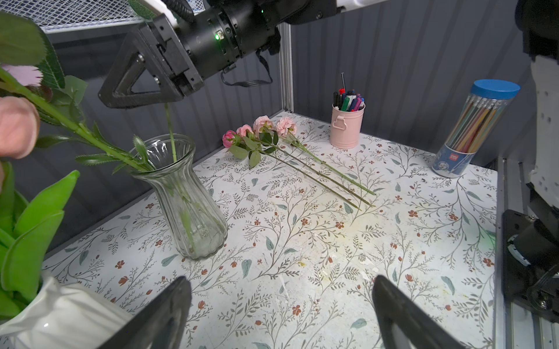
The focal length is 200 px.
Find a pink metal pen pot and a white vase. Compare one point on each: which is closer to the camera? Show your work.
Pink metal pen pot: at (344, 127), depth ≈ 57.6 cm
White vase: at (68, 319), depth ≈ 19.6 cm
Depths: 19.6 < 57.6
Answer: white vase
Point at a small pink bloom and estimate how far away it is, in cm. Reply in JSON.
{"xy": [228, 138], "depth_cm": 63.8}
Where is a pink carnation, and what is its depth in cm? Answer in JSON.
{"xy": [263, 121], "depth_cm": 66.4}
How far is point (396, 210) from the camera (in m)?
0.438
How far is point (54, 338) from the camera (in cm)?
18.8
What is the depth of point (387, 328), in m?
0.083
